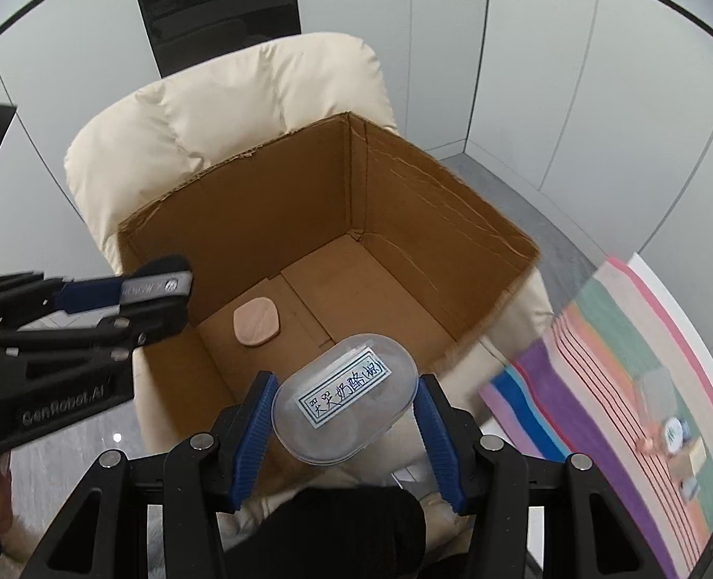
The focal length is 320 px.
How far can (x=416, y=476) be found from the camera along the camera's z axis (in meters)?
0.659

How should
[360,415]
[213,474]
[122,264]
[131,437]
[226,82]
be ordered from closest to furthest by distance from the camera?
[213,474] < [360,415] < [122,264] < [226,82] < [131,437]

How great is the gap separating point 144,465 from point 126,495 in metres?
0.013

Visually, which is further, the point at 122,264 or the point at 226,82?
the point at 226,82

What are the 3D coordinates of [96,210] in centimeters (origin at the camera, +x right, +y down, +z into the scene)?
(-34.4, -10.8, 31.4)

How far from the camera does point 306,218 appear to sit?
1.408 ft

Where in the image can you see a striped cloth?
(628,364)

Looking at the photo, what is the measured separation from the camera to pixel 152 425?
0.243 metres

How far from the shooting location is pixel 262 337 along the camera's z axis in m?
0.396

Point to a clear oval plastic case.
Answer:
(346, 397)

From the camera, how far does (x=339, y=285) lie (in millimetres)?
461

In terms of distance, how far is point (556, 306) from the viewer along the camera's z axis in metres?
0.912

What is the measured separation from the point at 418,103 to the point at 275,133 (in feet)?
2.683

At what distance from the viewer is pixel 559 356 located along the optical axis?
0.356 metres

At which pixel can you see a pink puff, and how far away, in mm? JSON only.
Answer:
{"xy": [257, 322], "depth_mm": 405}

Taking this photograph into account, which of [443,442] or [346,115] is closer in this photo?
[443,442]

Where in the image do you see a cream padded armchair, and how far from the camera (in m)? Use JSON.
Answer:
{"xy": [246, 105], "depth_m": 0.394}

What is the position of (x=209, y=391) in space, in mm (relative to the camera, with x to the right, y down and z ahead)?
(-156, 109, 305)

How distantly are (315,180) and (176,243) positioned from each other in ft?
0.610

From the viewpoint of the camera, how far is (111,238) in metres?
0.338

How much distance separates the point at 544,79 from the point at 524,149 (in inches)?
12.57
